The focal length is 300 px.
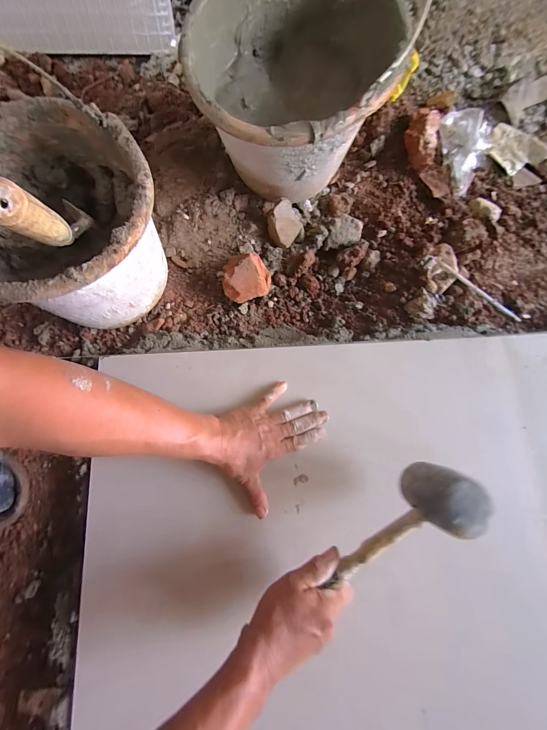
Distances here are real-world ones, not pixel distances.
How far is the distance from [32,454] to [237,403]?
1.055 feet

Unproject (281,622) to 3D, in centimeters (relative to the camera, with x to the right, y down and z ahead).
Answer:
(0.8, 24.2, 28.1)

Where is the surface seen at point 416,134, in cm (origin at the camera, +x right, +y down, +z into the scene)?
(25.2, -40.5, 52.3)

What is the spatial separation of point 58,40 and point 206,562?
0.99m

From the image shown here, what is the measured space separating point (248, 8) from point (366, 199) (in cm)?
31.1

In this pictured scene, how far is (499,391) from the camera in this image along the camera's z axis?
0.43m

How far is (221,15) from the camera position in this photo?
0.39m

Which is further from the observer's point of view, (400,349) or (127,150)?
(400,349)

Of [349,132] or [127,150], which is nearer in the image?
[127,150]

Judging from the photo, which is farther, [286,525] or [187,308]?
[187,308]

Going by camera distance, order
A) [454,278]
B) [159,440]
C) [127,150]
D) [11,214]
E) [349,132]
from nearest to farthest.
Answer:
[11,214], [159,440], [127,150], [349,132], [454,278]

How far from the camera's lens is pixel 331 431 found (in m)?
0.42

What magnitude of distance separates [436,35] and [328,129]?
533 millimetres

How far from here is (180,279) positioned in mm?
535

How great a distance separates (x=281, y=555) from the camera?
0.38 m

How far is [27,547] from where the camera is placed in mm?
426

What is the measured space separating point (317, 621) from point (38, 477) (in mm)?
429

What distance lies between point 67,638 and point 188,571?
158 mm

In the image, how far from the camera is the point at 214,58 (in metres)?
0.41

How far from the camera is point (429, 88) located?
59.6 cm

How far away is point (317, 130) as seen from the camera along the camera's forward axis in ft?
1.14

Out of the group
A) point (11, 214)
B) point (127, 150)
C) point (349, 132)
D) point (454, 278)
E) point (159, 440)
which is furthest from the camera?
point (454, 278)

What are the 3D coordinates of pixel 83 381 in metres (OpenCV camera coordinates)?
(-0.151, 0.013, 0.236)
